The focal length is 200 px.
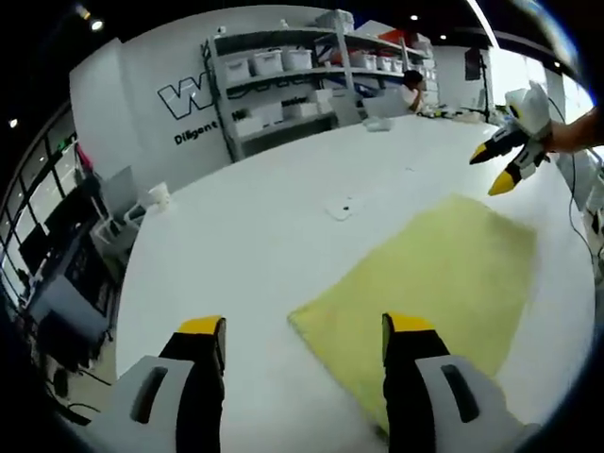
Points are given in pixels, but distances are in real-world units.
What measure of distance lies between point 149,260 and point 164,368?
0.418m

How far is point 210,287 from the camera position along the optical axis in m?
0.260

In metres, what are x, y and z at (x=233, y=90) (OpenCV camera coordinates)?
(-0.860, -1.618, 1.871)

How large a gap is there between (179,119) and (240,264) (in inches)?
90.26

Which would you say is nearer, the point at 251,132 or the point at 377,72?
the point at 251,132

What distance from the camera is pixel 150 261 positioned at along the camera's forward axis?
0.337m

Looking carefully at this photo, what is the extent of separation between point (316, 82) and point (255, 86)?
3.076 ft

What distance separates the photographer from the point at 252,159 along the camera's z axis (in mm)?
745

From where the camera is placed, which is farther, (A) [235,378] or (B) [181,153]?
(B) [181,153]

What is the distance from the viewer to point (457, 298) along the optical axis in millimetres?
164

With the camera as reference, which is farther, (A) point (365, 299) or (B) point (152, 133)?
(B) point (152, 133)

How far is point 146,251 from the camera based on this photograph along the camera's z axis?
0.374 meters

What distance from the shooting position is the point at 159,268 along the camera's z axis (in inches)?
12.36

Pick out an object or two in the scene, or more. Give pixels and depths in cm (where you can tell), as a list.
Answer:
- pale yellow-green rectangular cloth [444,274]: 19.5 cm
- white cup [159,192]: 51.3 cm
- white table [245,245]: 32.3 cm
- person [411,85]

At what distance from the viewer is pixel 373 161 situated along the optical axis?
511 millimetres

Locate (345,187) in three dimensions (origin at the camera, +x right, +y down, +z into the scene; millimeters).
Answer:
(85, -83, 417)

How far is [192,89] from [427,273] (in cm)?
256.1

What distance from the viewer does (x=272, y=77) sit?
61.50 inches
